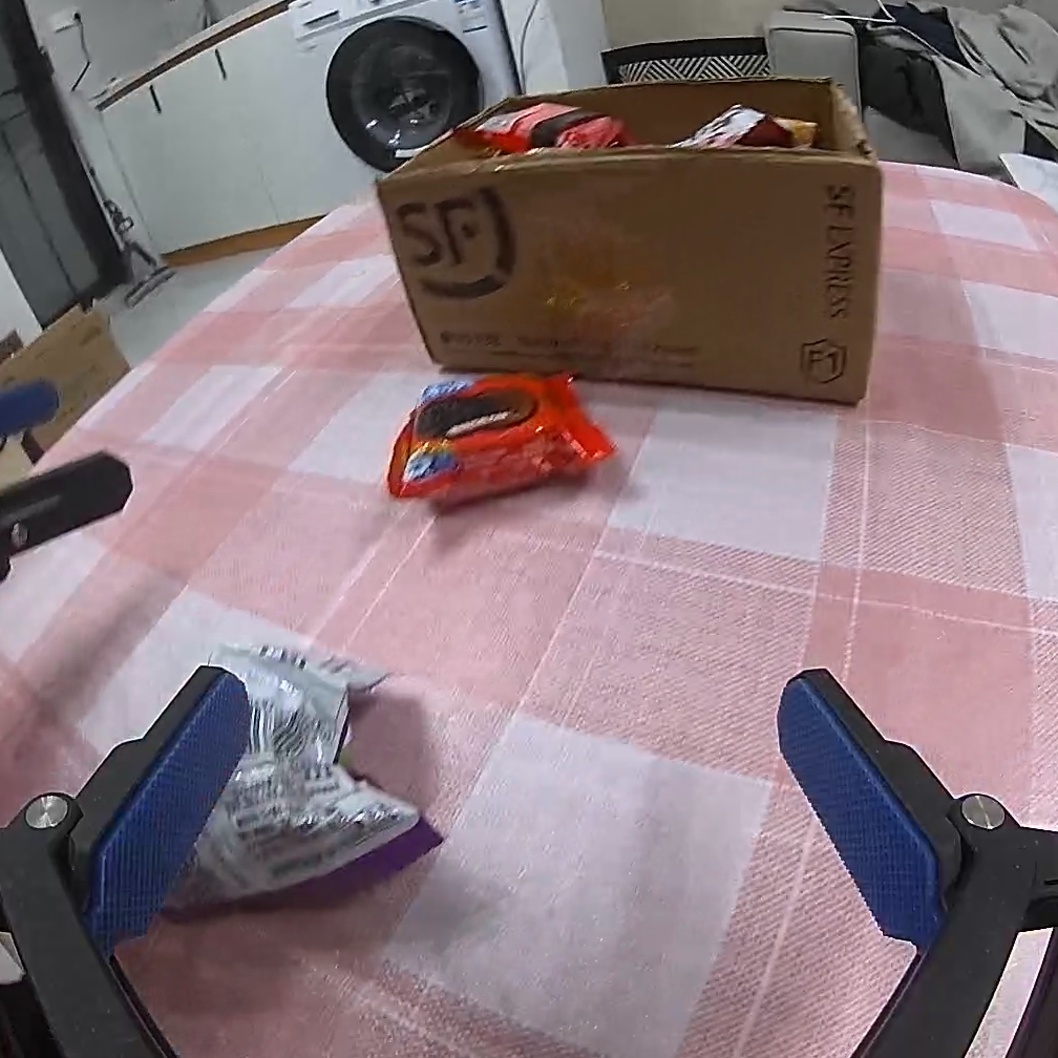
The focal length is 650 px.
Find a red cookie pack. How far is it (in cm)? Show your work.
Pixel: (490, 438)
Endpoints: (389, 459), (587, 413)
Size in pixels = √((587 − 389)² + (459 − 413)²) = 203 px
Actual size ≈ 8.2 cm
Depth = focal length × actual size / size in pixels = 650 × 8.2 / 203 = 26.3 cm
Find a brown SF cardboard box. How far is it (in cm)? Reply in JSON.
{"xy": [642, 275], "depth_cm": 25.7}
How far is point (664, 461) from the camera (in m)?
0.259
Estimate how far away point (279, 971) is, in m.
0.138
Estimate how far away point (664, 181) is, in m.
0.222
